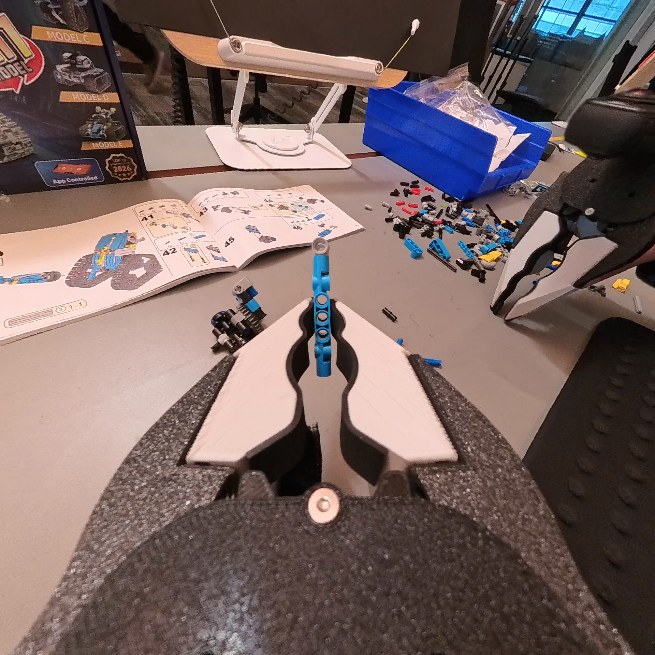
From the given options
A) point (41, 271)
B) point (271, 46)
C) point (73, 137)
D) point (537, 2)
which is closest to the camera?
point (41, 271)

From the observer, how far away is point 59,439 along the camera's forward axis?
6.30 inches

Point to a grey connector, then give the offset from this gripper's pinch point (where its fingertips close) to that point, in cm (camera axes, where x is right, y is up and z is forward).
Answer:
(320,245), offset (-0.3, 2.3, -2.9)

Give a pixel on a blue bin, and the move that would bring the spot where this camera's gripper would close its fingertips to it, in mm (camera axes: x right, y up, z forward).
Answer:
(443,148), offset (194, 284, 307)

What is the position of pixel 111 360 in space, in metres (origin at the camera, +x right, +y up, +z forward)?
(-0.153, -0.024, 0.195)

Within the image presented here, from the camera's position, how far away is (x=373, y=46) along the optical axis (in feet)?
1.21

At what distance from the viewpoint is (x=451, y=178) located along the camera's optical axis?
0.47 meters

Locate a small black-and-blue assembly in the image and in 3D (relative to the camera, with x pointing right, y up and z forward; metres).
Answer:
[241, 315], at (-0.066, 0.009, 0.210)

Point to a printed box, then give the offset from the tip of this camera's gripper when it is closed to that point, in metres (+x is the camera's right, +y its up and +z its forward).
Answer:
[53, 88], offset (-0.247, 0.200, 0.095)

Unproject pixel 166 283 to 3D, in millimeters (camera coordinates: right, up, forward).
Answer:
(-139, 38, 237)

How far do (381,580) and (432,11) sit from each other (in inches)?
23.79

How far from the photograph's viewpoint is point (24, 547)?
0.13m

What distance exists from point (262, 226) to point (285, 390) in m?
0.27

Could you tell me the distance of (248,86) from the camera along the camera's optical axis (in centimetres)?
272.9

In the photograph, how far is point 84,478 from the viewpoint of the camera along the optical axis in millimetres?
151

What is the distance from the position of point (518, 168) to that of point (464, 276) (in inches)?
12.39

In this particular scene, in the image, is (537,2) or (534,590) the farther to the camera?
(537,2)

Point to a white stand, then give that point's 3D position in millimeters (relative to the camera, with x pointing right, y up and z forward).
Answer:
(283, 152), at (-74, 294, 462)

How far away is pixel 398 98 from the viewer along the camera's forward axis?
18.91 inches

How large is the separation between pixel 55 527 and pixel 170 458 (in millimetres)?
142

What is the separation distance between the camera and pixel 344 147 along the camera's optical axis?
54.9 cm

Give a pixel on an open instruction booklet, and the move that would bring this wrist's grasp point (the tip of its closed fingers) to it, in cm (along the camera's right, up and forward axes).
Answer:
(142,248), offset (-17.4, 6.0, 10.5)

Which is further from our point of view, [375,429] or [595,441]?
[595,441]
